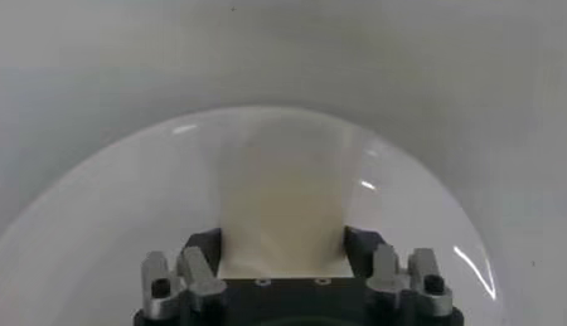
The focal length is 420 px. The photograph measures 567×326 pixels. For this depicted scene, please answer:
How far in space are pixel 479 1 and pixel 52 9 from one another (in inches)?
10.54

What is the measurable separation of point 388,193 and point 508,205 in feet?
0.346

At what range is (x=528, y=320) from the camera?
0.297 metres

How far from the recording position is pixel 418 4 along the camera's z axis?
10.65 inches

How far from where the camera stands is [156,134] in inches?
7.80

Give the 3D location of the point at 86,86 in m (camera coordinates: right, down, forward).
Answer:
(-0.105, -0.041, 0.214)

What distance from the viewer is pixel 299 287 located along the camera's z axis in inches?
6.31

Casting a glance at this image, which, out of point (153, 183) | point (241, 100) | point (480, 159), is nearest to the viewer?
point (153, 183)

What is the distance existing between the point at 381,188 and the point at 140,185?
5.21 inches

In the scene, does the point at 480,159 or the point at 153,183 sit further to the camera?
the point at 480,159

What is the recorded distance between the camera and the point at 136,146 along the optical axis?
19.6 cm

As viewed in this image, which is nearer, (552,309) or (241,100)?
(241,100)

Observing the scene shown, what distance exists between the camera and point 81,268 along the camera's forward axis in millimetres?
202

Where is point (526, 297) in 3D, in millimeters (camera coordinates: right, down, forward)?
(166, 92, 296)

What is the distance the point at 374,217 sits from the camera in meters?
0.245

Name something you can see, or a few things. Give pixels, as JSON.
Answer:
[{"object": "baozi", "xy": [282, 198]}]

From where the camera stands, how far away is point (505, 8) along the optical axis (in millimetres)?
289

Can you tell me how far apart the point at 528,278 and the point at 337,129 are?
18.4 cm
